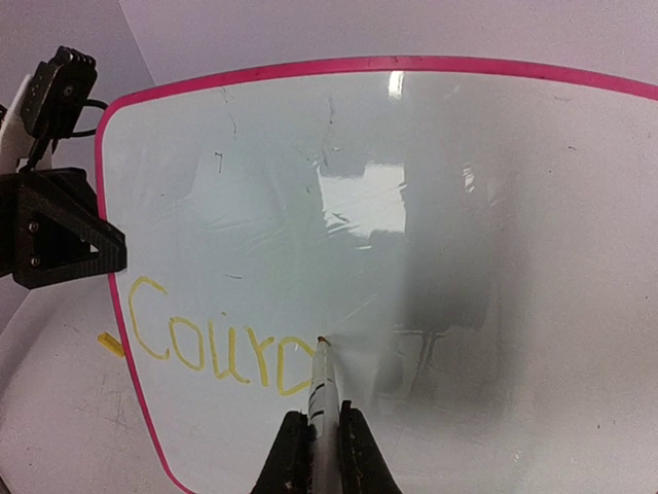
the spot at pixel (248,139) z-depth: 13cm
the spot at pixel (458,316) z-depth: 13cm
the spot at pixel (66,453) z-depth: 28cm
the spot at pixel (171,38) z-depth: 61cm
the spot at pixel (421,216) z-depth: 12cm
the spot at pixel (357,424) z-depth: 8cm
